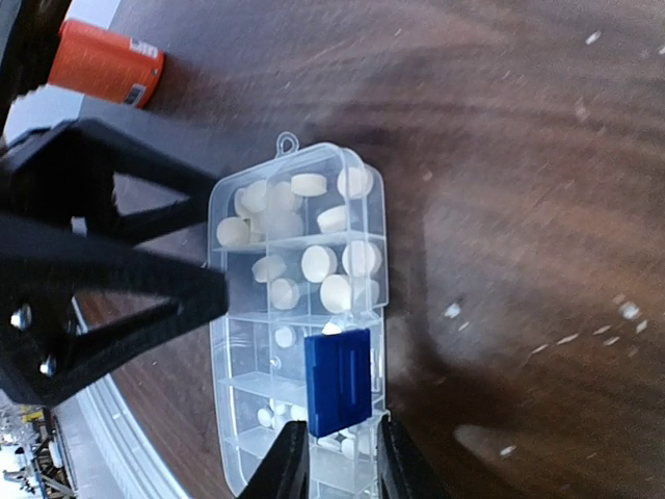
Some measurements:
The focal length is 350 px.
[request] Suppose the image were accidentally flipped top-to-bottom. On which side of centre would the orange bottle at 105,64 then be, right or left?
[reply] Left.
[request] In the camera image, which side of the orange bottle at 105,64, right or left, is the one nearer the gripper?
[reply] Right.
